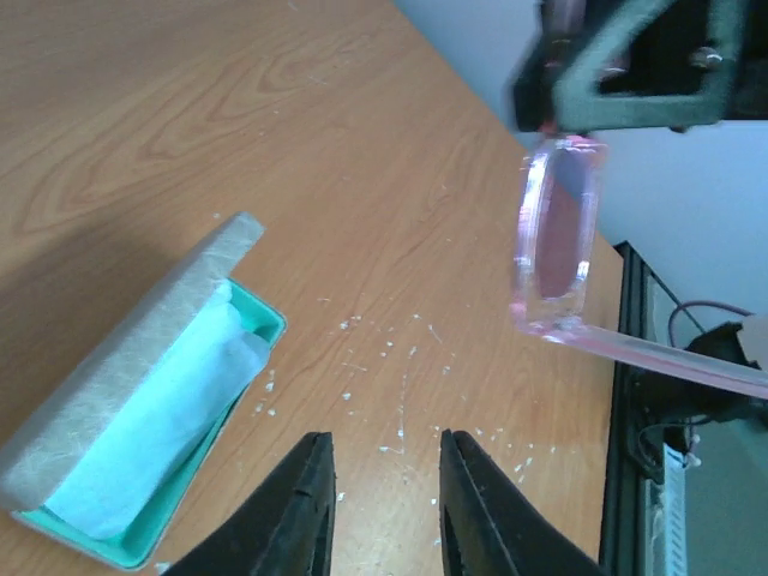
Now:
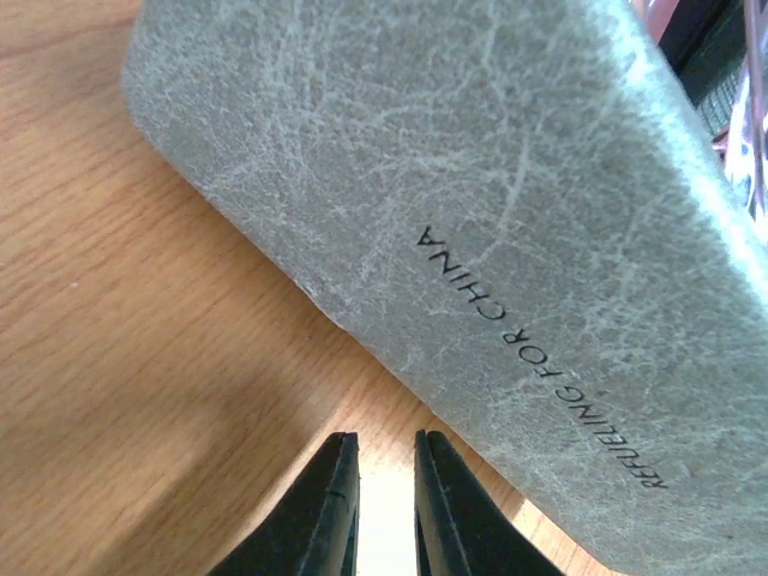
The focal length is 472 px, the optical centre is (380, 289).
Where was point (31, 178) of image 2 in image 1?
out of view
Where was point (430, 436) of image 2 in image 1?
on the gripper
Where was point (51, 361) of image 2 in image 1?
out of view
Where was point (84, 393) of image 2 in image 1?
out of view
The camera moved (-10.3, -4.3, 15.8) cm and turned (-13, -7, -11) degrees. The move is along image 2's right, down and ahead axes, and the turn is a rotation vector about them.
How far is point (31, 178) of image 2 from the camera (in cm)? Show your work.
Same point in image 1: out of view, so can't triangulate
Depth by eye ≈ 8.6 cm
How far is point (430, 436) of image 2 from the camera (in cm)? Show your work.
Same point in image 1: it moves with the camera, so can't triangulate
Depth by eye ≈ 8.8 cm
